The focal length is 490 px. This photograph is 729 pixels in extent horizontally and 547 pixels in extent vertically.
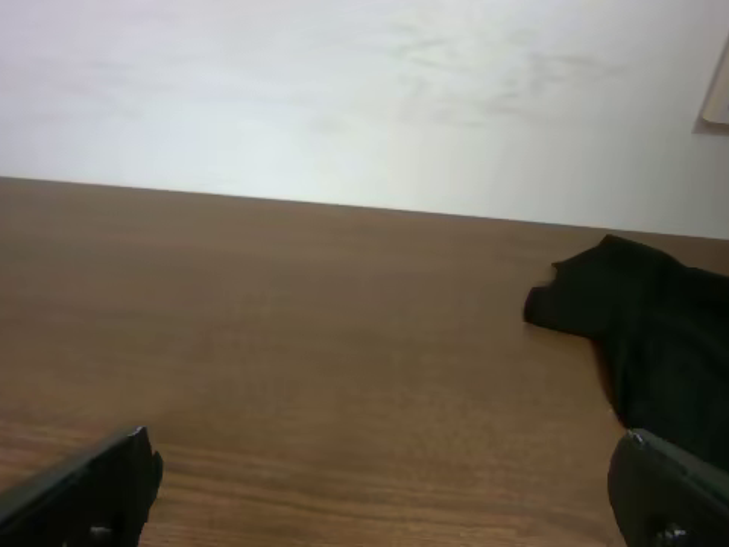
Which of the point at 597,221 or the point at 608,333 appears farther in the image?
the point at 597,221

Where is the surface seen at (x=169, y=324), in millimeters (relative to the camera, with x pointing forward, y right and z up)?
(397, -155, -41)

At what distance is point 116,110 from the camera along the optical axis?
1.922 ft

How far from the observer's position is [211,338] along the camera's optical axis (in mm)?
384

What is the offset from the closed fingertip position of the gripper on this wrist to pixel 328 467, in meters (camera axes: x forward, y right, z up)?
(0.192, -0.024, -0.078)

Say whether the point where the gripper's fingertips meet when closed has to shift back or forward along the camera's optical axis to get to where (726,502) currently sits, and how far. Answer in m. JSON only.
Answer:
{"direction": "back", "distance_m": 0.031}

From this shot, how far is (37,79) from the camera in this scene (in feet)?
1.892

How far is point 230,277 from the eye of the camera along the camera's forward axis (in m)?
0.461

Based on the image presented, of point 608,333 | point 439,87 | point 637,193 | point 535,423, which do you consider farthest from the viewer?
point 637,193

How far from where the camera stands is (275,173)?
1.998 feet

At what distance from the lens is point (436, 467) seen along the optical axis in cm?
28.9

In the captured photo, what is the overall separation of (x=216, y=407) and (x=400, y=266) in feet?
0.770

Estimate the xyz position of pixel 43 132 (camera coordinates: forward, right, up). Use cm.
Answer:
(60.9, -39.0, 17.1)

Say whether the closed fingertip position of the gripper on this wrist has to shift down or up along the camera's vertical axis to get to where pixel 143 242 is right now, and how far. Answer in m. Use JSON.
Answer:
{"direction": "up", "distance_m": 0.066}

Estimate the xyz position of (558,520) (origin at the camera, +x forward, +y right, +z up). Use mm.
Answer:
(262, 105, -134)

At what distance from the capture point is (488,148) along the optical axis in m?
0.569

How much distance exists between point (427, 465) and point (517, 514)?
0.181 feet

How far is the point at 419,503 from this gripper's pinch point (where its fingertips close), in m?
0.198

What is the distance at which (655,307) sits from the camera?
1.365 ft

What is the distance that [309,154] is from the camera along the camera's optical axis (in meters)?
0.593

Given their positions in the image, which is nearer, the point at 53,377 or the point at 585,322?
the point at 53,377

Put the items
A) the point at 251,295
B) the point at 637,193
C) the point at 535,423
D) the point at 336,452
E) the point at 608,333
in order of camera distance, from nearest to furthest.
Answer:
the point at 336,452 → the point at 535,423 → the point at 608,333 → the point at 251,295 → the point at 637,193

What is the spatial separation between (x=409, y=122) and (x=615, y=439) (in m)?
0.393

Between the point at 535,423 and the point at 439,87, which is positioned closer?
the point at 535,423

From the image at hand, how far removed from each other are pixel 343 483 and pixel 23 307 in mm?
309

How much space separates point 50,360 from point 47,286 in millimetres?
110
